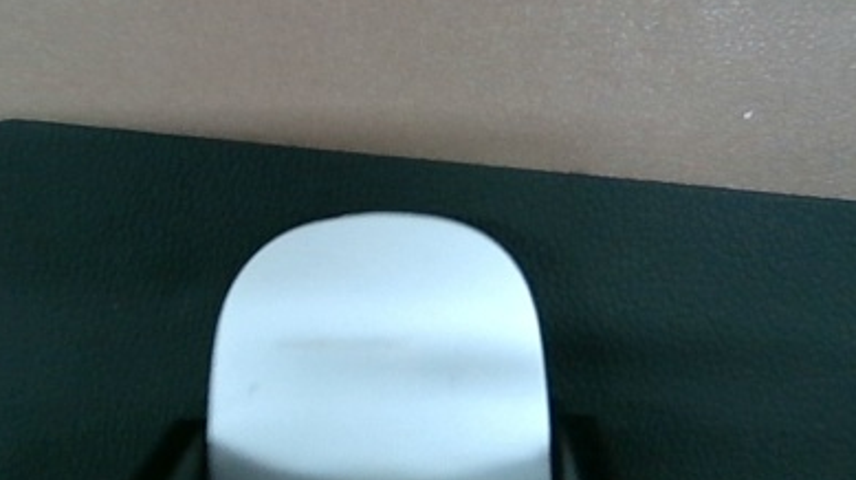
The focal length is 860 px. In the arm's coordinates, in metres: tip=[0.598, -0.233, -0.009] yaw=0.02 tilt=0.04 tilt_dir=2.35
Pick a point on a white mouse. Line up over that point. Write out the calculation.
White mouse: at (381, 340)
Spot straight below the gripper: (386, 453)
Error right in the picture ≈ 0.002 m
Error up in the picture ≈ 0.028 m
Picture right, in the arm's axes = (cos(yaw), sin(yaw)) = (cos(0.02), sin(0.02)) = (1.000, 0.020)
Picture up, in the arm's axes = (-sin(yaw), cos(yaw)) = (-0.020, 1.000)
Move = error right · picture right + error up · picture up = 0.002 · (1.000, 0.020) + 0.028 · (-0.020, 1.000) = (0.001, 0.028) m
Goal = tip + move = (0.598, -0.233) + (0.001, 0.028) = (0.599, -0.205) m
Length of the move = √(0.001² + 0.028²) = 0.028 m
Already lined up (within 0.02 m)? 0.028 ≥ 0.02, so no
